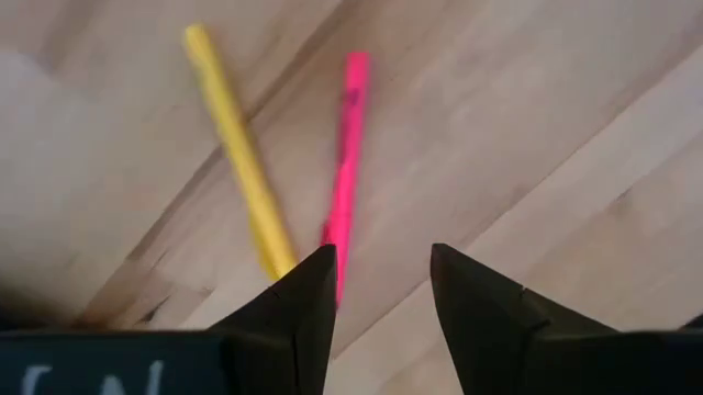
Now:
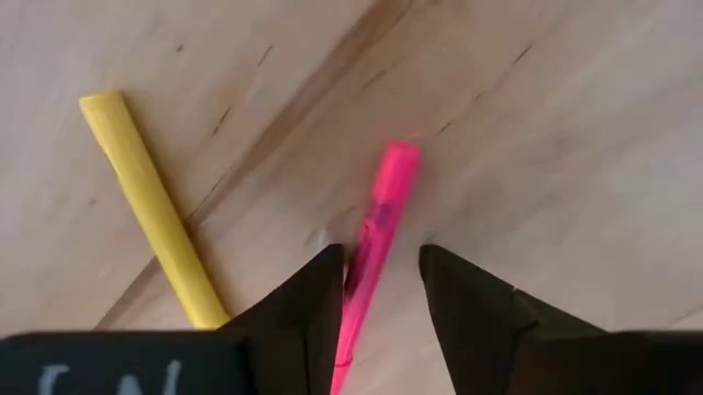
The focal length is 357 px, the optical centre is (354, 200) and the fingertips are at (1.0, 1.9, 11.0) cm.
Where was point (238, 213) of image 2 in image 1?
[278, 112]
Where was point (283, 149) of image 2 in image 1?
[306, 68]
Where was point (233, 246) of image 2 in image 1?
[273, 137]
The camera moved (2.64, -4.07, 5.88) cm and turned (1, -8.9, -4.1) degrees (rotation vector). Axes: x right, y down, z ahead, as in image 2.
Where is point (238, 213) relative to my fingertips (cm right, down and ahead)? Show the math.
In image 1: (278, 112)
Lens distortion: small
Corrected for the turn = (278, 112) rotated by (-1, 8.9, 4.1) degrees = (341, 117)
Shift in x = 341 - 238 = 103 px
Pixels from centre = 341 - 354 = -13 px
Depth = (focal length * move right - pixels from centre * move ahead) / shift = (357 * 2.64 - (-13) * 5.88) / 103 = (942.48 - (-76.44)) / 103 = 1018.92 / 103 = 9.9 cm
Right of the camera = (x - centre x) * depth / focal length = (238 - 354) * 9.9 / 357 = -3.2 cm
Down from the camera = (y - centre y) * depth / focal length = (213 - 200) * 9.9 / 357 = 0.4 cm
Offset = (right, down, depth) - fingertips = (-3.2, 0.4, 9.9) - (1.0, 1.9, 11.0) = (-4.2, -1.5, -1.1) cm
Between the fingers? no
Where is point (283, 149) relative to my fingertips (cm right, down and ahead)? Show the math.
In image 1: (306, 68)
Lens distortion: small
Corrected for the turn = (306, 68) rotated by (-1, 8.9, 4.1) degrees = (371, 75)
Shift in x = 371 - 283 = 88 px
Pixels from centre = 371 - 354 = 17 px
Depth = (focal length * move right - pixels from centre * move ahead) / shift = (357 * 2.64 - 17 * 5.88) / 88 = (942.48 - 99.96) / 88 = 842.52 / 88 = 9.6 cm
Right of the camera = (x - centre x) * depth / focal length = (283 - 354) * 9.6 / 357 = -1.9 cm
Down from the camera = (y - centre y) * depth / focal length = (149 - 200) * 9.6 / 357 = -1.4 cm
Offset = (right, down, depth) - fingertips = (-1.9, -1.4, 9.6) - (1.0, 1.9, 11.0) = (-2.9, -3.3, -1.4) cm
Between the fingers? no
